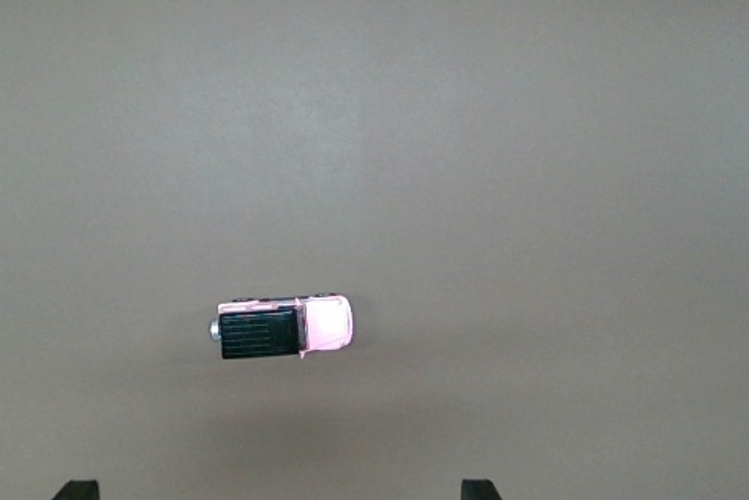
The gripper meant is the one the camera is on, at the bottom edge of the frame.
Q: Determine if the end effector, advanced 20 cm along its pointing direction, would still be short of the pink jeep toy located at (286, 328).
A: Yes
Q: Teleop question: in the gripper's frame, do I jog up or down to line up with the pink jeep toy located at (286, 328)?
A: Down
